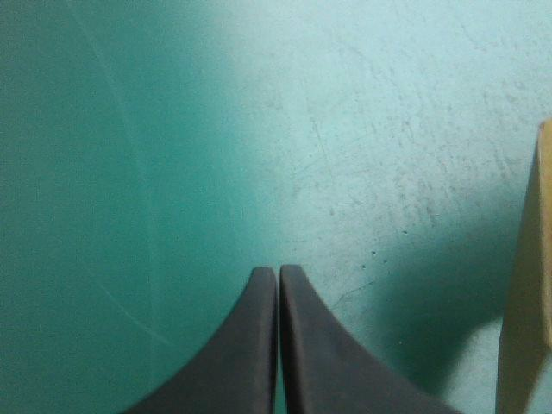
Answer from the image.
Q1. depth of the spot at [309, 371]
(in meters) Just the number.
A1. 0.069

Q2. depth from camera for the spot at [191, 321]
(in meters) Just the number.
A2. 0.329

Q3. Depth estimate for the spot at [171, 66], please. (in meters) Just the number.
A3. 0.394

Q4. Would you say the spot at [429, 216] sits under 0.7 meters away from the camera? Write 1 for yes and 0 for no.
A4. 1

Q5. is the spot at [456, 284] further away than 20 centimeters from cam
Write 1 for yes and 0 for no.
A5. 1

